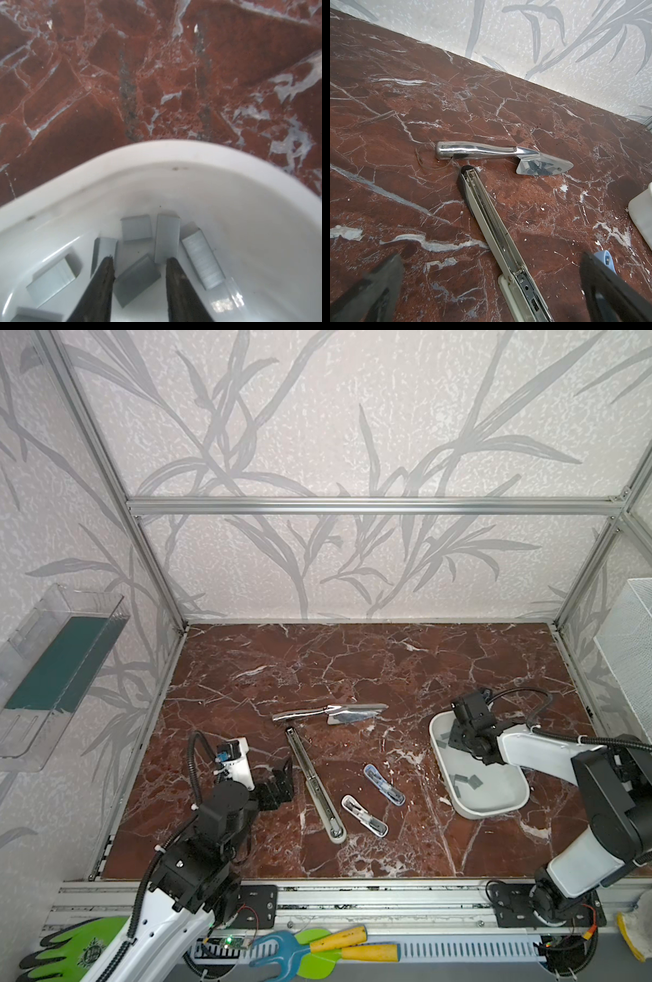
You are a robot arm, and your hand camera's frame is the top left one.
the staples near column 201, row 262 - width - 0.5 in
